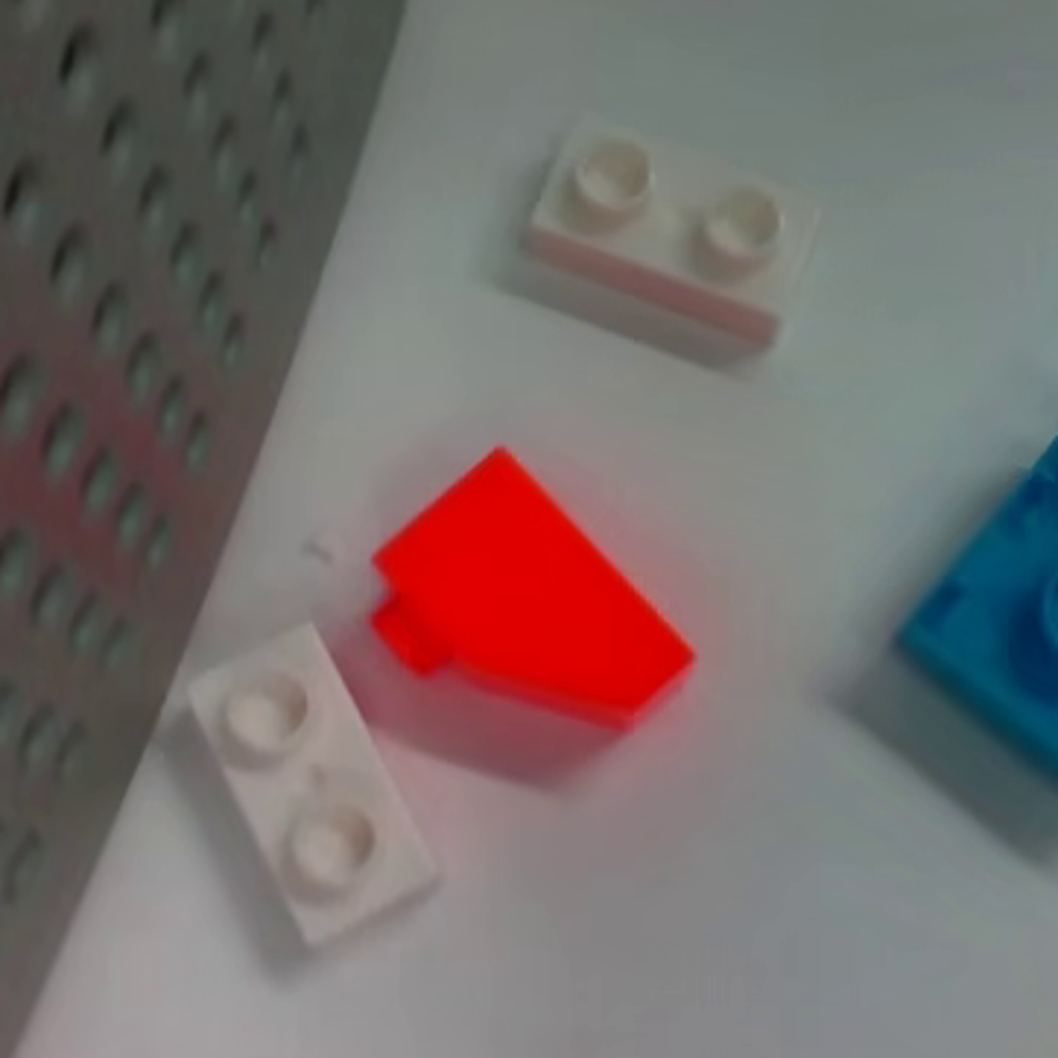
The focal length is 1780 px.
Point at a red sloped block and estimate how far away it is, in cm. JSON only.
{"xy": [501, 588], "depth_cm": 19.0}
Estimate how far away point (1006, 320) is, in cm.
21.4
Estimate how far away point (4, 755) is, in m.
0.145
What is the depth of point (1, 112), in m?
0.111
